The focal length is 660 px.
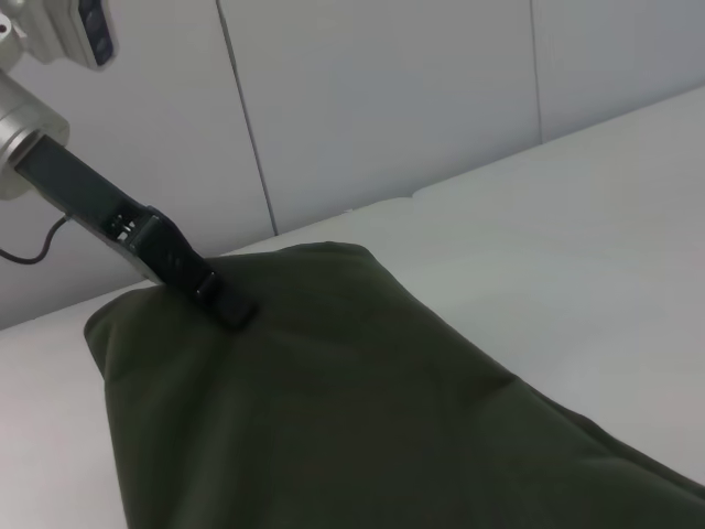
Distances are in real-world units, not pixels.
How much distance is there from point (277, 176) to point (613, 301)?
0.41 m

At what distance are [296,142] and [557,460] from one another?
0.52 meters

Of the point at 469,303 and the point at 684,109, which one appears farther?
the point at 684,109

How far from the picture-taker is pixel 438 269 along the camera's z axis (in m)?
0.57

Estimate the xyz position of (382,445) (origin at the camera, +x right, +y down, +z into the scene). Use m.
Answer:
(0.012, 0.092, 0.344)

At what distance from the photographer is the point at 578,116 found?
0.91 meters

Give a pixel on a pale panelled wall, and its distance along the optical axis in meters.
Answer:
(386,99), 0.782 meters

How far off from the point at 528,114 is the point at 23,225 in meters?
0.61

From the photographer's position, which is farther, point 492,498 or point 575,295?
point 575,295

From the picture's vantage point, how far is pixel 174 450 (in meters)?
0.35

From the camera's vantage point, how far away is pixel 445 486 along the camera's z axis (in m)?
0.32

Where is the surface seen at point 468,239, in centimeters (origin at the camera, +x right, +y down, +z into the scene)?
(10.2, -2.6, 61.6)

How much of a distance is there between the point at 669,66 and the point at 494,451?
81.0cm

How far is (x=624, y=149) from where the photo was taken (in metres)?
0.79

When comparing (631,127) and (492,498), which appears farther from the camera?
(631,127)

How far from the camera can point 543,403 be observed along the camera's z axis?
0.36 meters

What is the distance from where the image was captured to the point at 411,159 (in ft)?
2.69

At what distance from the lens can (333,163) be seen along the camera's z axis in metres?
0.78

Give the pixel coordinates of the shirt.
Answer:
(332, 409)
